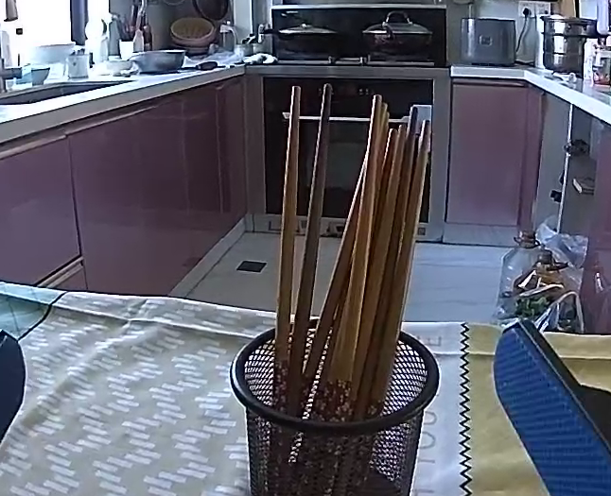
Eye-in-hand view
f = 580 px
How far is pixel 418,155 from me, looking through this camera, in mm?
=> about 288mm
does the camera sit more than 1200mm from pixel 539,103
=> yes
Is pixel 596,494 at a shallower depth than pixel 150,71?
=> yes
